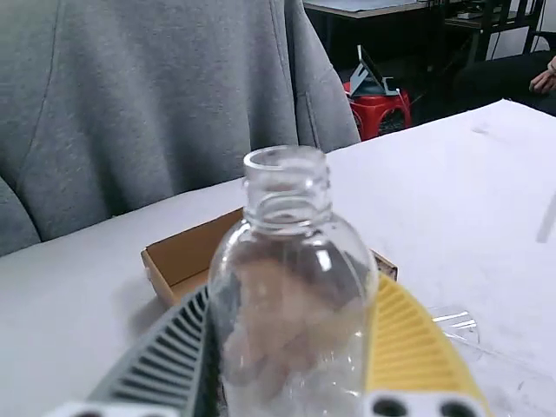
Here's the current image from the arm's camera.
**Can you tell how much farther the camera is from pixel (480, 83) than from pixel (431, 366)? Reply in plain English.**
Around 128.3 cm deeper.

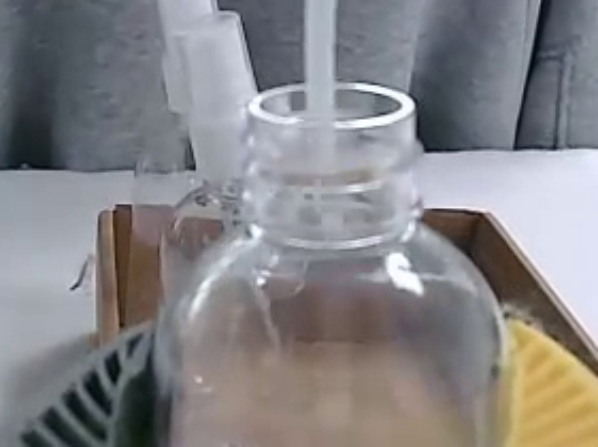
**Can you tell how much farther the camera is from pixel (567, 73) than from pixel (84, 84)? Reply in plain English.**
Around 7.5 cm deeper.

